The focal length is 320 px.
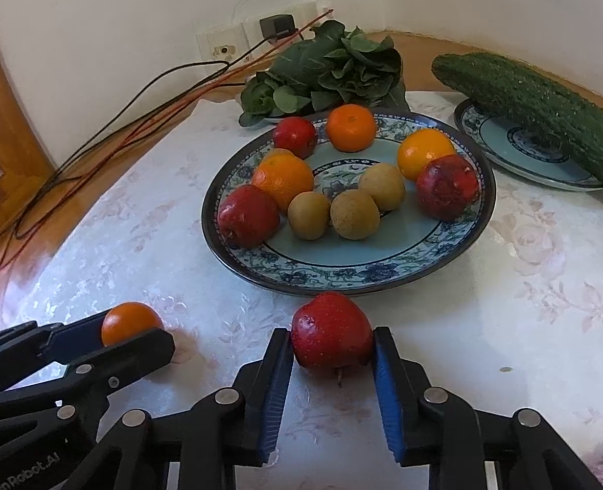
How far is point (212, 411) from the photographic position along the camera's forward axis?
0.07 m

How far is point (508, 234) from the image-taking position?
0.14 meters

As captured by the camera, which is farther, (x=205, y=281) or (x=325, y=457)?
(x=205, y=281)

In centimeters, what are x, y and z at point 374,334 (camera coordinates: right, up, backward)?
(2.7, -3.3, -11.1)

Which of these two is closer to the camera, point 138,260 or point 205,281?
point 205,281

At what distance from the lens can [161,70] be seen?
45.5cm

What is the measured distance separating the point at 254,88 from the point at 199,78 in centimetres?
30.9

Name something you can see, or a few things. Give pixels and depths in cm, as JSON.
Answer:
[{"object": "red apple", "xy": [331, 330], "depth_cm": 10.5}, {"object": "tabletop", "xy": [537, 322], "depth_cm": 10.9}, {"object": "orange", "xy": [130, 319], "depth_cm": 13.1}]

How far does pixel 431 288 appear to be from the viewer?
0.14 m

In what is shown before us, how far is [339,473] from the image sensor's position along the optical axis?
0.09 m

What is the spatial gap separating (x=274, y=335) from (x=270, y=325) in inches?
1.24

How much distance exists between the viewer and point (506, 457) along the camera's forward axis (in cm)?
5.4

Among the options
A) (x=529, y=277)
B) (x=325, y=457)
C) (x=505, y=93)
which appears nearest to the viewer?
(x=325, y=457)

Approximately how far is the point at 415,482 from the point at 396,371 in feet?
0.16

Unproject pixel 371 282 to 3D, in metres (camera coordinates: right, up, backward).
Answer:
(0.030, -0.016, -0.132)

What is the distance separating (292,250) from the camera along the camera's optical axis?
0.17 m

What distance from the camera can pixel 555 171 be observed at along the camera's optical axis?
0.16 meters

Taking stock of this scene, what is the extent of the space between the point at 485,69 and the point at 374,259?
0.19 metres
